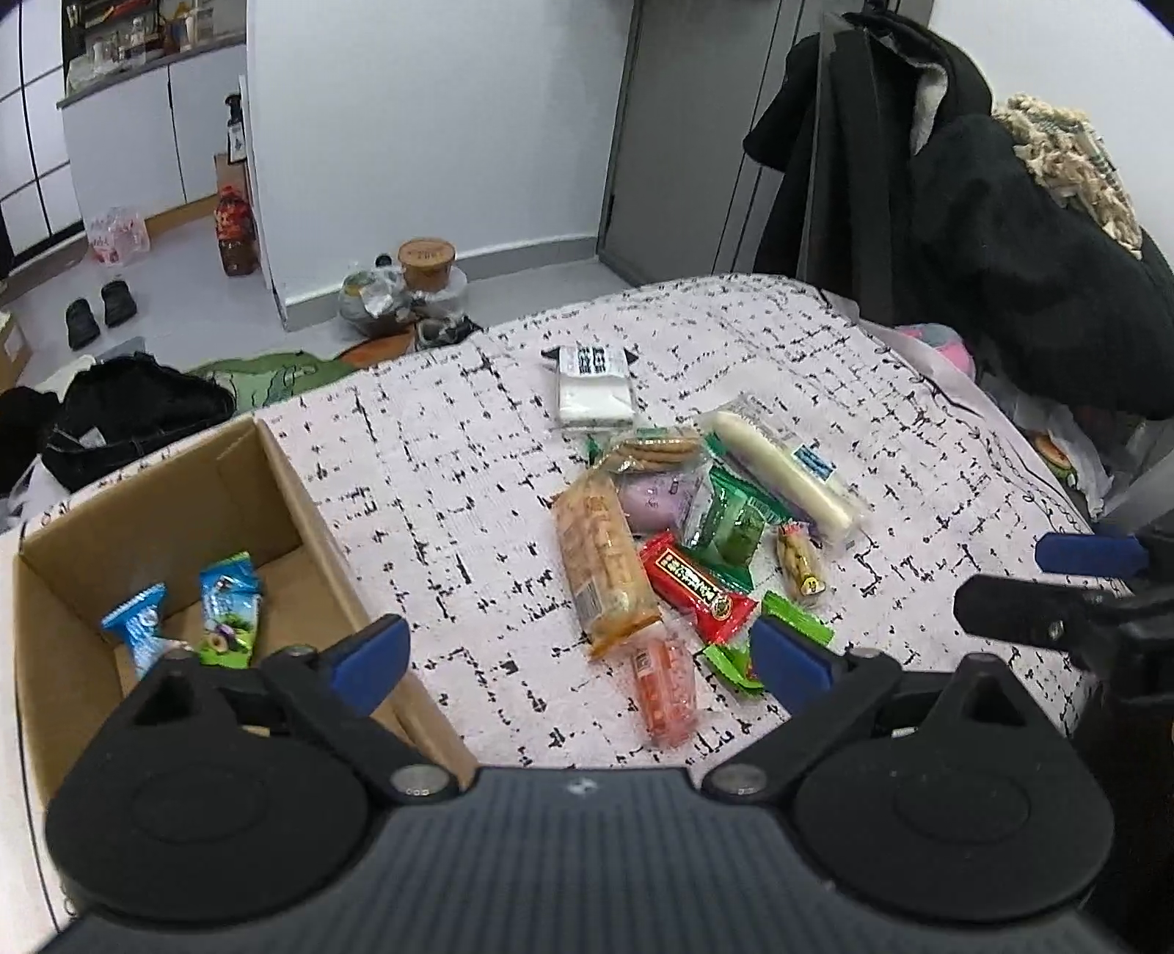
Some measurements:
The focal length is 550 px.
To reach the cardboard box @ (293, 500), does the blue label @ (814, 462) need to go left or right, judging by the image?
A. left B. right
A

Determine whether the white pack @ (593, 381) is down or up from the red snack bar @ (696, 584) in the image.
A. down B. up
B

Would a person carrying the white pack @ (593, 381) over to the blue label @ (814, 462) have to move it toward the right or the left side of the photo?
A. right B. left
A

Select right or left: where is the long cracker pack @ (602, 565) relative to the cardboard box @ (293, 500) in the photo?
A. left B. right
B

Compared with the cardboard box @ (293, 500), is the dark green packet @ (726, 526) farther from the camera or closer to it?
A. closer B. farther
B

